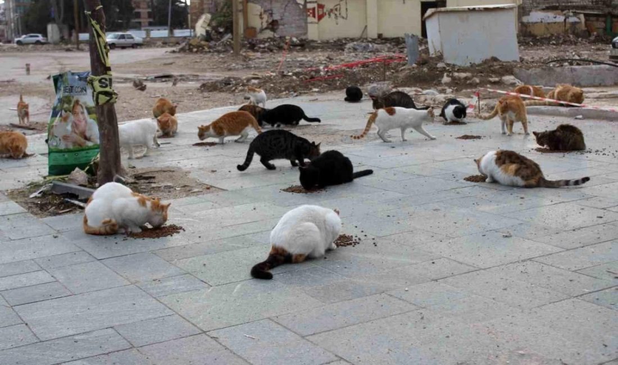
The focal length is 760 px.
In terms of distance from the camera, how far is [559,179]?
9.02 meters

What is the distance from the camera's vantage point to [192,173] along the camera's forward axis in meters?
10.5

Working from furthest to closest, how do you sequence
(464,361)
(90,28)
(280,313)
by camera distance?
1. (90,28)
2. (280,313)
3. (464,361)

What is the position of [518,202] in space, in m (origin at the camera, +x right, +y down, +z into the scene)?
(2.22, 0.22, 8.02)

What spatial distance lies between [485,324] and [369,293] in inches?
37.9

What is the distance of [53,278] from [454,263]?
3217mm

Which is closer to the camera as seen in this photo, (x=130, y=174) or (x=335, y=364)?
(x=335, y=364)

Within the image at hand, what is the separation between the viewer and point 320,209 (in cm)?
628

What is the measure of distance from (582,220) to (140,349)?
459 cm

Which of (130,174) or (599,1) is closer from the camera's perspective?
(130,174)

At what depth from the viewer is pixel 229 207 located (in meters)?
8.36

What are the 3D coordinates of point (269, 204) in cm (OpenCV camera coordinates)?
(-44, 24, 842)

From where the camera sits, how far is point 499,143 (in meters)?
11.9

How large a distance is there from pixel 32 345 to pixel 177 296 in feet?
3.72

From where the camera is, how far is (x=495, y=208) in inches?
308

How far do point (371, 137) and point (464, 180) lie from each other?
4.01m

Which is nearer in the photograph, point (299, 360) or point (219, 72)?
point (299, 360)

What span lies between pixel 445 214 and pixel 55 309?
400 cm

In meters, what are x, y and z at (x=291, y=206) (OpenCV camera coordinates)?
(-0.19, 0.26, 8.27)

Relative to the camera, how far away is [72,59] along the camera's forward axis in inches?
1704

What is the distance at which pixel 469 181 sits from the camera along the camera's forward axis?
9266mm

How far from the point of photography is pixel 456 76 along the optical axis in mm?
21172

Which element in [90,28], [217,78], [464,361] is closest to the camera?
[464,361]
